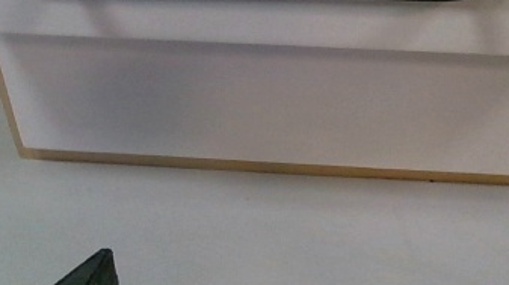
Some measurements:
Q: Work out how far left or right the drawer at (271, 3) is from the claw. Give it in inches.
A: Left: 0.8 in.
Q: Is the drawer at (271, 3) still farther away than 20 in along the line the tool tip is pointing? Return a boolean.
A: False
